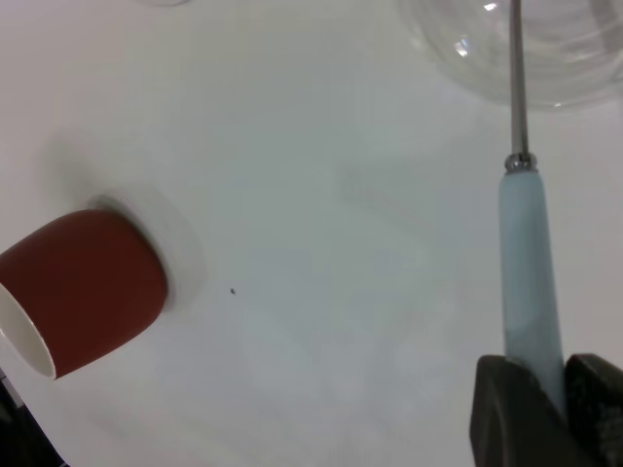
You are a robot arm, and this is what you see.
Say the depth of the spot at pixel <463, 337>. (in cm) Roughly is fine. -> 25
is the handle at <531, 271> further away than 9 centimetres from cam -> yep
What distance is there between the spot at pixel <608, 59> and the red cup at <83, 293>? (in cm) Roughly is fine. -> 29
Can you tell how far the lid at <561, 59> is from the camera? (in cm) Roughly is fine. -> 17
Kindly provide the distance between the lid at <561, 59> and the handle at <531, 271>. (in cm) Roughly is fine. -> 8
Need the farther of the spot at pixel <608, 59> and the red cup at <83, 293> from the camera. -> red cup at <83, 293>
what is distance of the spot at pixel <252, 289> to the camera
(in cm) Roughly is fine. -> 34
please estimate depth for the spot at pixel <352, 367>
(in cm) Roughly is fine. -> 31
